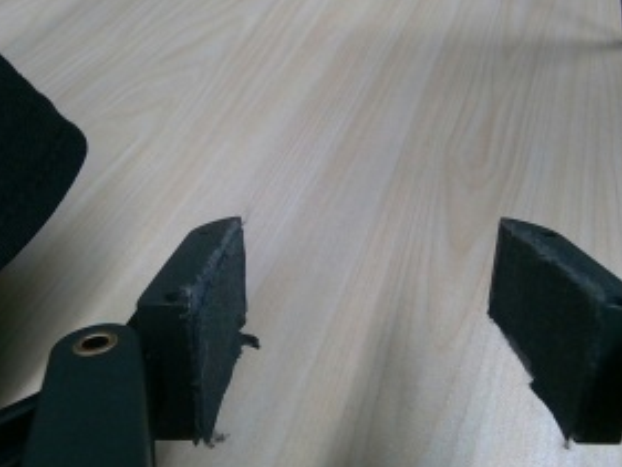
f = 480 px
From the camera's viewpoint, is the spot at pixel 218,164 closer in than the spot at pixel 14,324? no
Tell me which of the spot at pixel 193,34 and the spot at pixel 421,452 is more distant from the lens. spot at pixel 193,34
depth from camera for the spot at pixel 366,67
(Unit: cm) 27.5
The spot at pixel 459,432 or the spot at pixel 364,326: which one is farther away from the camera? spot at pixel 364,326
Let me check the distance from the spot at pixel 421,452 to the spot at pixel 366,67. (Unit: cm) 20.9
What's the spatial distance between the spot at pixel 193,34 and the spot at pixel 364,326? (Unit: cm) 22.7
Tell me how far it is between the spot at pixel 459,432 and the spot at pixel 218,164. (Unit: cm) 15.1
